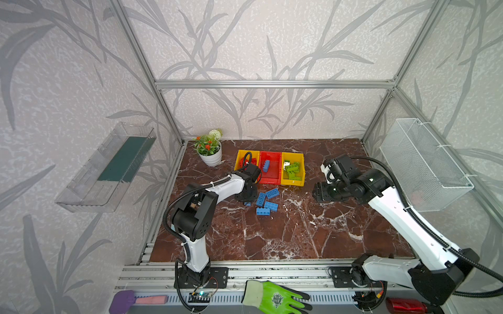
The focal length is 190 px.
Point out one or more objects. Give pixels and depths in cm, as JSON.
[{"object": "green lego brick", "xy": [292, 176], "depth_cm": 102.8}, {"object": "blue lego brick", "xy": [273, 206], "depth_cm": 93.3}, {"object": "green lego brick", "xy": [293, 169], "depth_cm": 104.3}, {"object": "blue lego brick", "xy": [273, 193], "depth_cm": 96.7}, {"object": "blue lego brick", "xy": [260, 211], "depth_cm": 90.4}, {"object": "potted plant white pot", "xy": [208, 147], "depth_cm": 98.6}]
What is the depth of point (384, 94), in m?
1.021
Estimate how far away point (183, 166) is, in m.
1.107
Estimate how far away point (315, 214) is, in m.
0.924
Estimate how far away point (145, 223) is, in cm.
92.2
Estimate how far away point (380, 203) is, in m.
0.465
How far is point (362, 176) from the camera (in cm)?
50.3
